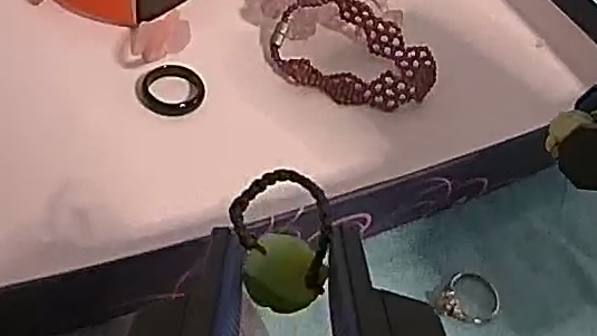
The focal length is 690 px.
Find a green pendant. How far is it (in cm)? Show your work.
Position in the image: (276, 271)
Opposite edges: (282, 233), (282, 313)
Span in the image = 313 - 233 = 80 px
Physical span ≈ 1.5 cm
Distance = focal length × physical span / span in the image = 690 × 1.5 / 80 = 12.9 cm
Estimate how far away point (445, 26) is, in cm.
29.7
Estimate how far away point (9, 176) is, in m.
0.203
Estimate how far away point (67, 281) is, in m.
0.152
